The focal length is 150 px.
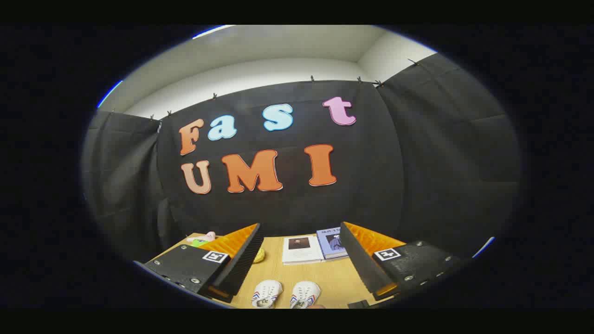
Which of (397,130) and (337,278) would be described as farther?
(397,130)

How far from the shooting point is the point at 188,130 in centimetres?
87.7

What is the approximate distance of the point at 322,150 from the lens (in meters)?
0.907

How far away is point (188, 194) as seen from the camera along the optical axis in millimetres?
892

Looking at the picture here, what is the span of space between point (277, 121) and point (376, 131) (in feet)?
2.154

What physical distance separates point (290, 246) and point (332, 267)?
27.1 centimetres

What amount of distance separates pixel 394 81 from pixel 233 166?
1.371 m

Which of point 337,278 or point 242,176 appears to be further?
point 242,176

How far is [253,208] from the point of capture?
910mm

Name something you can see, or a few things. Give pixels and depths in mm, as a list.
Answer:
- wooden table [334, 278]: 455 mm

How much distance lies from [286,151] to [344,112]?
0.486 m

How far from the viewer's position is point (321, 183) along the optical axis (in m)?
0.916

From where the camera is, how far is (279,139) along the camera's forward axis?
2.943 feet

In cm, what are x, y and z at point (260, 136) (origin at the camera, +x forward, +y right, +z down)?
(89.4, -25.5, -26.3)

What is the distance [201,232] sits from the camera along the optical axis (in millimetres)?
901

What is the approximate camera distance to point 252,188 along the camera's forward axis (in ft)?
2.969

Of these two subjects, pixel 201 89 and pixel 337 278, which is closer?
pixel 337 278

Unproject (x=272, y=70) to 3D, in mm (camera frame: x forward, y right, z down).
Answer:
(1028, -260, -1034)
